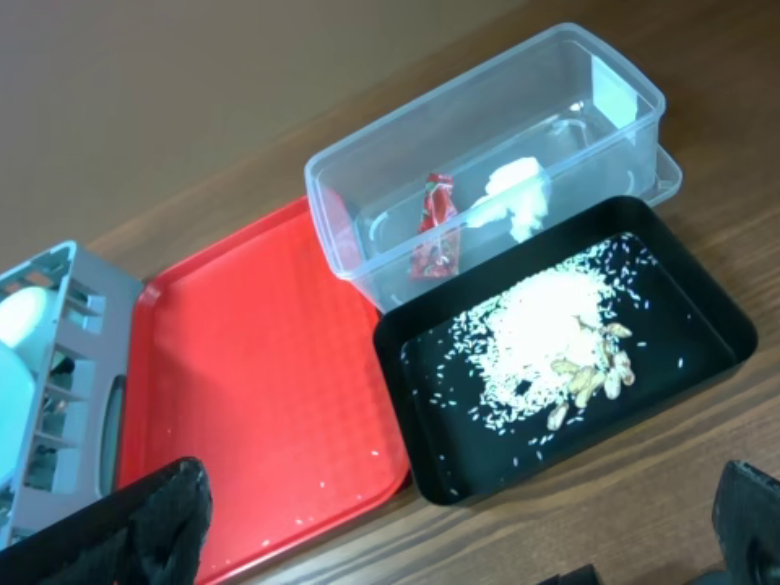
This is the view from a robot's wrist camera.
- Is the black tray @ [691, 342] less than 10 cm from where the fingers end? (yes/no)
= No.
- So is the small red wrapper left of the fingers, or right of them?
= left
- how far till the fingertips are even with the small red wrapper
(Unit: centimeters) A rough figure will do. Number only.
= 35
